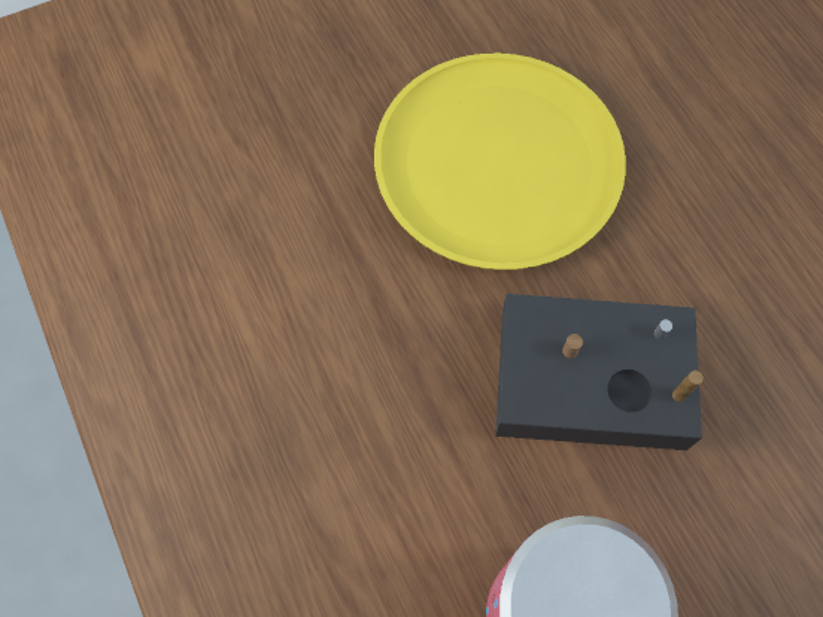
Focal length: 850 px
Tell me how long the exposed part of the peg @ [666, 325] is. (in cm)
1.4

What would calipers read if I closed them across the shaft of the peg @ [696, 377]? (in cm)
0.7

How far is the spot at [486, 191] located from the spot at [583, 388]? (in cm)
15.0

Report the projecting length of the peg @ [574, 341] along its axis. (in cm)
1.6

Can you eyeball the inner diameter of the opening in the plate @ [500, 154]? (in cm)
15.4

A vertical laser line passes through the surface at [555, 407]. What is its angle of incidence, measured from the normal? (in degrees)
0

